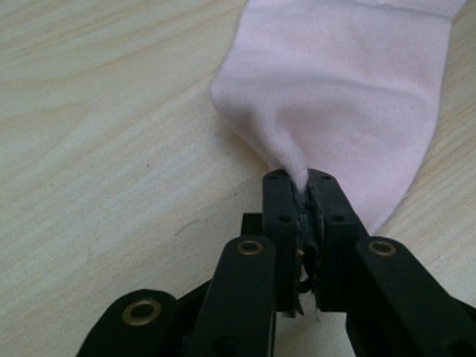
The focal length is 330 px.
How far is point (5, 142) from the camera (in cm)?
11.4
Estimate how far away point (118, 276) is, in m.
0.103
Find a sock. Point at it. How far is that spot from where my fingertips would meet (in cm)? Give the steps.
Where the fingertips would meet: at (297, 199), depth ~ 11.2 cm
Sock: at (327, 86), depth ~ 10.4 cm
Ahead = object depth - fingertip depth = 10.4 - 11.2 = -0.8 cm
Right of the fingertips ~ 0.9 cm
Down from the fingertips ~ -3.6 cm
Distance = sqrt(ahead**2 + right**2 + down**2) = sqrt((-0.8)**2 + 0.9**2 + (-3.6)**2) = 3.8 cm
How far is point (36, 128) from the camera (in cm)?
11.7
